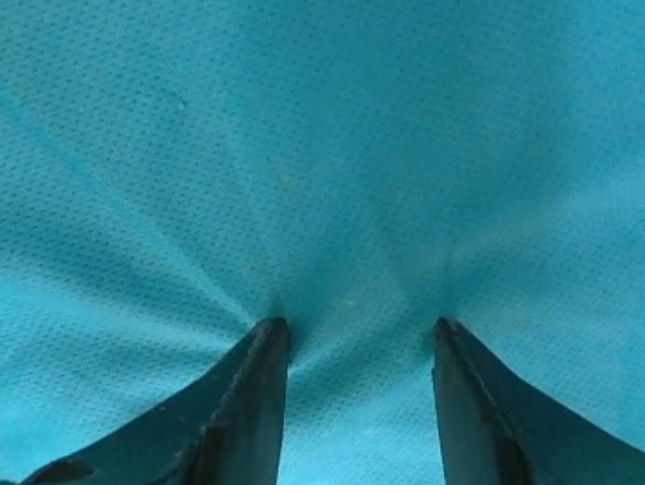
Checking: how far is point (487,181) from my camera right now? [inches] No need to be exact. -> 5 in.
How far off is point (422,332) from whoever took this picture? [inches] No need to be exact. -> 6 in.
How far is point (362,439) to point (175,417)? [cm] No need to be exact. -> 8 cm.
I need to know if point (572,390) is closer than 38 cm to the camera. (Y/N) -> Y.
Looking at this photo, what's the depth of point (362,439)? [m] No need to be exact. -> 0.16 m.
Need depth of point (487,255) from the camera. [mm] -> 137 mm.
